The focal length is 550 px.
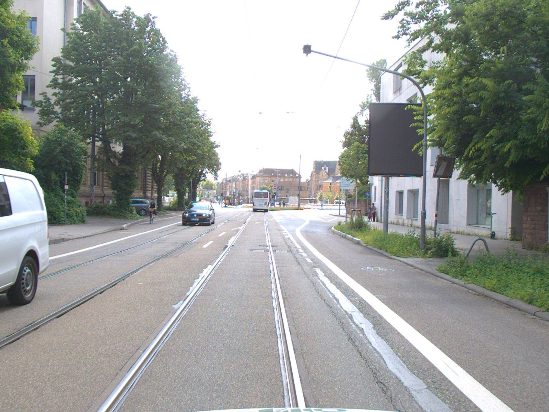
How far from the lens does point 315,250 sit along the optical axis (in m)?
19.2

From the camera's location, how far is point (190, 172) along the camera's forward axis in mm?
77456

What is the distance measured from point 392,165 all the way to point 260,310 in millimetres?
17856

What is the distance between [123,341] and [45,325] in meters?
1.37

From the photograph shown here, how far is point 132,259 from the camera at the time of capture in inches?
560

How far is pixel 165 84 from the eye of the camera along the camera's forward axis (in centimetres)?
4070

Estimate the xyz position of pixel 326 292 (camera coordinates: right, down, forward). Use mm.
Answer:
(932, 1456, 9869)

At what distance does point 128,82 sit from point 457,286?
3286 centimetres

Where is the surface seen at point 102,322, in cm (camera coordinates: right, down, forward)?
(-218, 140, 699)

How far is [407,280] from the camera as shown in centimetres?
1189

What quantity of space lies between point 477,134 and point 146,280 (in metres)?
11.1

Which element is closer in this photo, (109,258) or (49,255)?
(49,255)

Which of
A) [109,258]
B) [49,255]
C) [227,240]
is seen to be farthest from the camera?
[227,240]

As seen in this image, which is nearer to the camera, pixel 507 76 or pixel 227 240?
pixel 507 76

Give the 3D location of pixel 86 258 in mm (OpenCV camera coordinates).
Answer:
(-4903, 1311, 14428)

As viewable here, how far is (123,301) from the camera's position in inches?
330

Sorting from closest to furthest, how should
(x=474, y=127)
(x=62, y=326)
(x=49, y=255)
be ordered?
(x=62, y=326) < (x=49, y=255) < (x=474, y=127)

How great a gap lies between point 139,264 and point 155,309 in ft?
18.2

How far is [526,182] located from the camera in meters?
19.0

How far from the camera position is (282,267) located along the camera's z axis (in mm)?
13494

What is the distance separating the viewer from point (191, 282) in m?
10.6

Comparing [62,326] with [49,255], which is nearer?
[62,326]

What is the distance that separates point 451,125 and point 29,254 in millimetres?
13652
